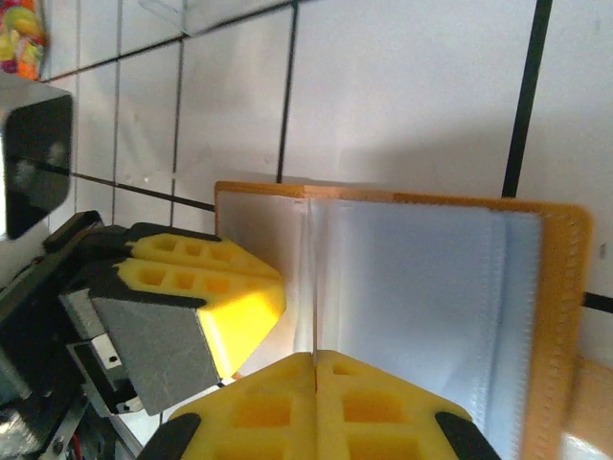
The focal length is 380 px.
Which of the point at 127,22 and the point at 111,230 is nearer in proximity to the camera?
the point at 111,230

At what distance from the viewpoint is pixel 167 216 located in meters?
0.25

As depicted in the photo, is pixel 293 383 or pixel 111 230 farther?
pixel 111 230

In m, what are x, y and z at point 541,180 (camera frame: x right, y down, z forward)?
(0.066, -0.015, 0.105)

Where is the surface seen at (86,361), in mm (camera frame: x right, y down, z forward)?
(-81, 47, 139)

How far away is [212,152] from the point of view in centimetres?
21.4

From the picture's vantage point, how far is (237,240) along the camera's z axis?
0.20 m

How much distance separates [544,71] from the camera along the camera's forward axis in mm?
104

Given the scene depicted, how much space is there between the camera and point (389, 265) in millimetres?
132

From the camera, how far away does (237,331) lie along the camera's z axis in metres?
0.14

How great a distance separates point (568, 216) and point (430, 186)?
0.135ft

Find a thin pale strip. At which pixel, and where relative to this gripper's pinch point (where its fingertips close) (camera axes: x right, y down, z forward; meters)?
(311, 278), offset (0.000, -0.016, 0.064)

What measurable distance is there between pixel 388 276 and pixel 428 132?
5.1cm

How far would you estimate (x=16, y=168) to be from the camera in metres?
0.11

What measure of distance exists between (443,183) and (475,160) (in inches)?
0.47

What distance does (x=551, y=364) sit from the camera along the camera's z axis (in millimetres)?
101

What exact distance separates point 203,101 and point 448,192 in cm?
15.6

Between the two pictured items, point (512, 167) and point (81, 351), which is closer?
point (512, 167)
